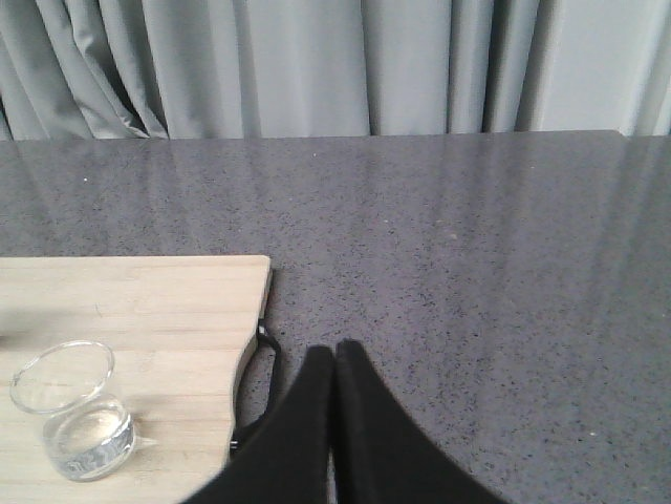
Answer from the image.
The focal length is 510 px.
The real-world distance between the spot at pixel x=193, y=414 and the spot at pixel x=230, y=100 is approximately 0.539 m.
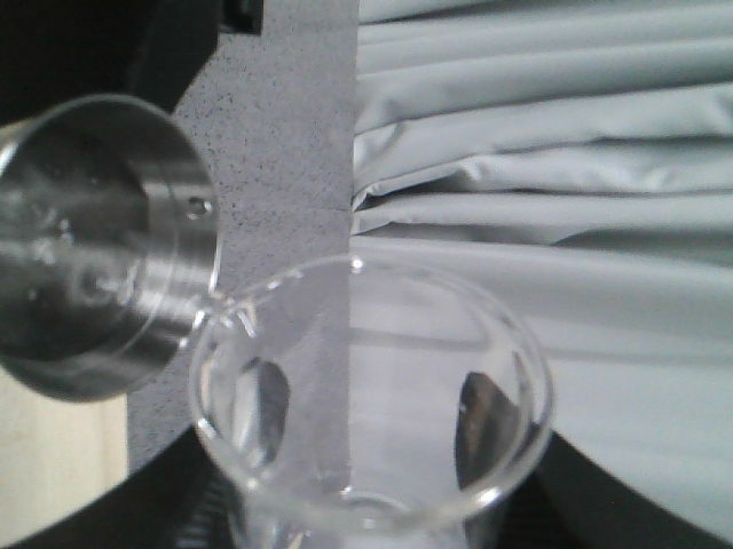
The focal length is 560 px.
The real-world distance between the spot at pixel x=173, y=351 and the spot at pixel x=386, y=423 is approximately 0.041 m.
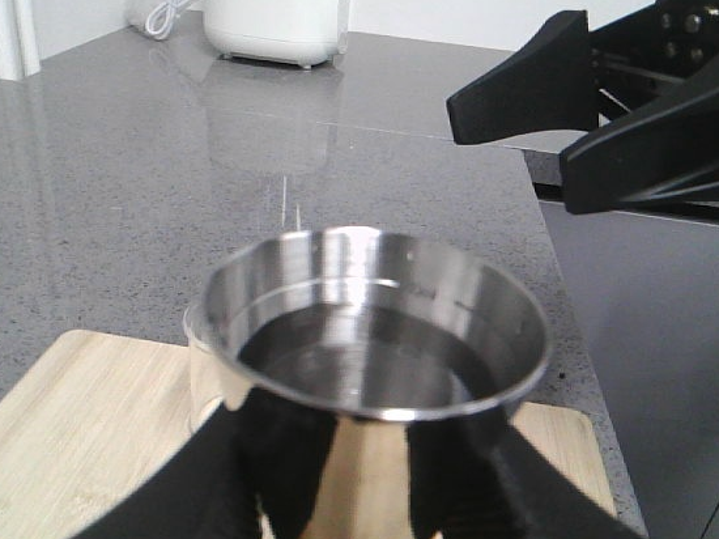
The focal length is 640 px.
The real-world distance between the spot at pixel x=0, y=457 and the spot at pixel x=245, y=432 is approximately 0.227 m.
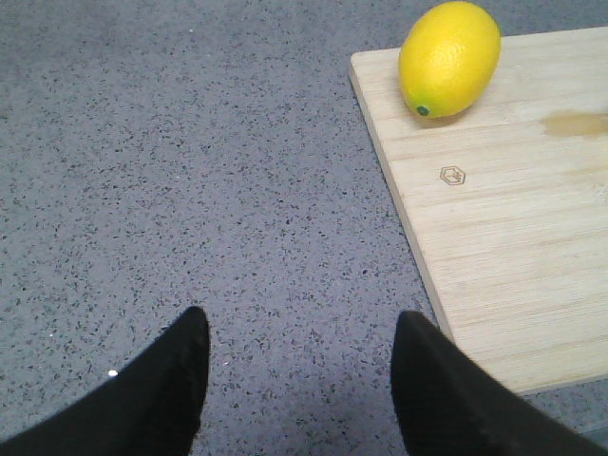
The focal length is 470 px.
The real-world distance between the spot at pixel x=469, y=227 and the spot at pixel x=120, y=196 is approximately 0.230 m.
